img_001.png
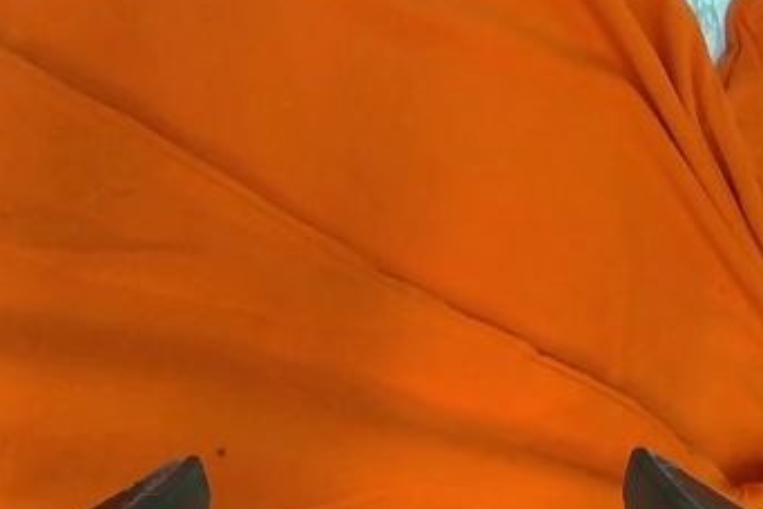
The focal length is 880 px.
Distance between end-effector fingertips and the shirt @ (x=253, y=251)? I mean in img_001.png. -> 6.3 in
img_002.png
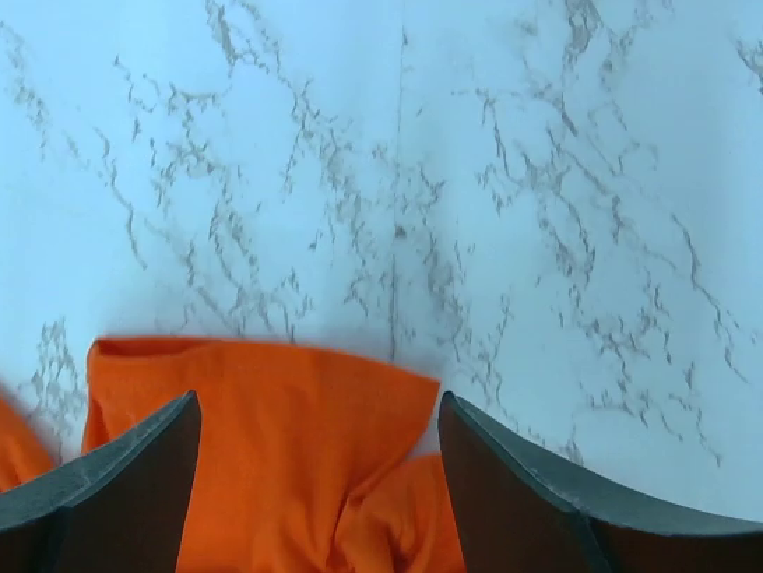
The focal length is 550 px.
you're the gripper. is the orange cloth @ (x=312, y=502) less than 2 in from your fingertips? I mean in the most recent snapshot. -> no
